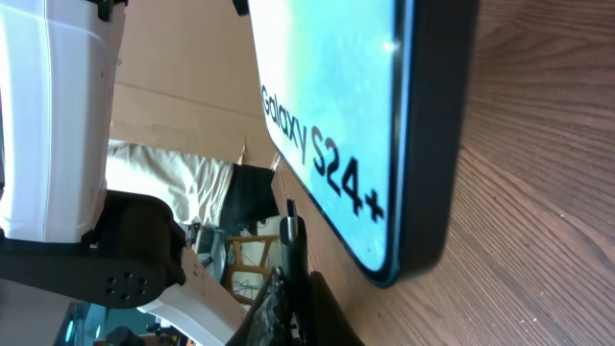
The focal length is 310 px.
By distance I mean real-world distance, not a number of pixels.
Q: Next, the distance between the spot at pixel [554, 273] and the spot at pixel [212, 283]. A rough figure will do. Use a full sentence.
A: The actual distance between the spot at pixel [554, 273] and the spot at pixel [212, 283] is close to 328 millimetres.
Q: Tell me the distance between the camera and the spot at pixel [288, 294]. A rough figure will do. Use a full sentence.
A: The distance between the lens and the spot at pixel [288, 294] is 75 millimetres.
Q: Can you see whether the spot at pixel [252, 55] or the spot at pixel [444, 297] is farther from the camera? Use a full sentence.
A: When the spot at pixel [252, 55] and the spot at pixel [444, 297] are compared by camera distance, the farther is the spot at pixel [252, 55].
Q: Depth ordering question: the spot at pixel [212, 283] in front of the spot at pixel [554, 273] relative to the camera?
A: No
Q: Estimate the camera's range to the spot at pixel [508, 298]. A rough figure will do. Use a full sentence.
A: The spot at pixel [508, 298] sits 274 millimetres from the camera.
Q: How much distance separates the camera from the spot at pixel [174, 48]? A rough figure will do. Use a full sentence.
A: The scene depth at the spot at pixel [174, 48] is 716 millimetres.
